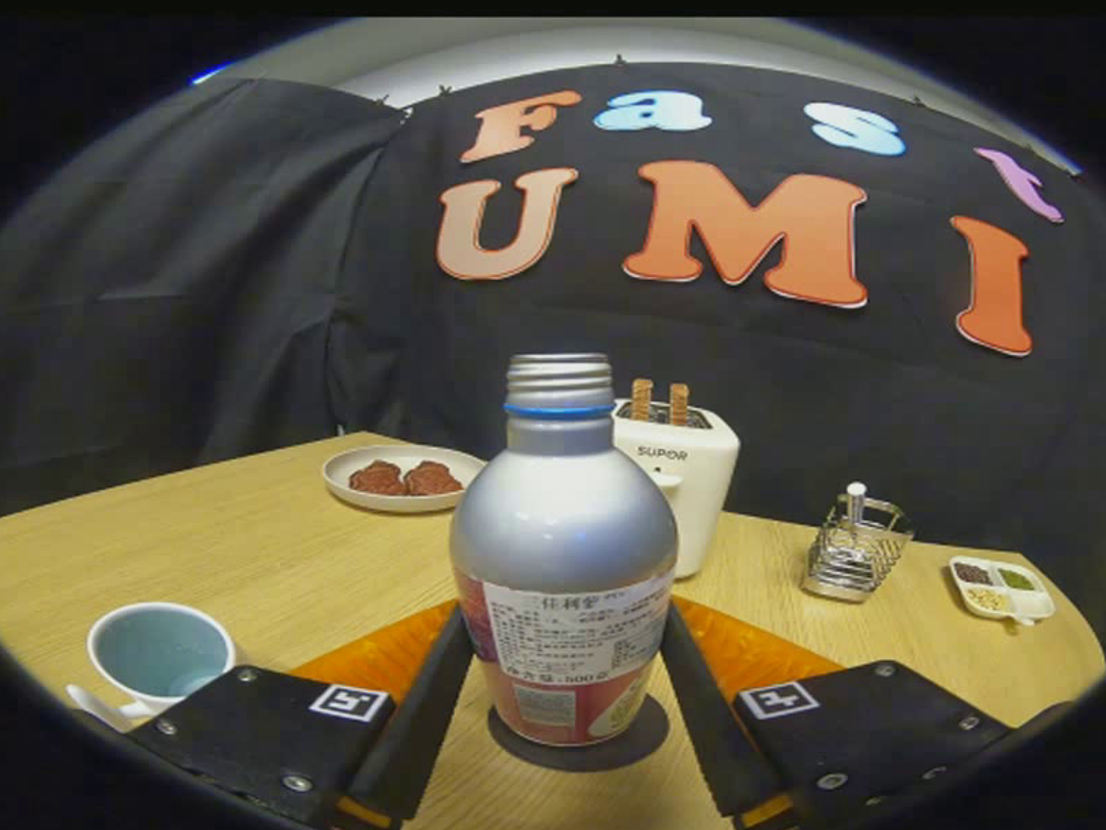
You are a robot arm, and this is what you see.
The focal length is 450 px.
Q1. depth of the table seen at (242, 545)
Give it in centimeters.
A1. Around 33.3 cm.

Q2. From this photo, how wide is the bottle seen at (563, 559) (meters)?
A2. Around 0.061 m.

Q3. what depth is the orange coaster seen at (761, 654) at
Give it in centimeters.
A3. Around 10.2 cm.

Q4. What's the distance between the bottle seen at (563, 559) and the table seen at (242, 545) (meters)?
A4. Around 0.380 m.

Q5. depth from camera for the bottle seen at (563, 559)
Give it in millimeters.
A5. Around 103 mm.

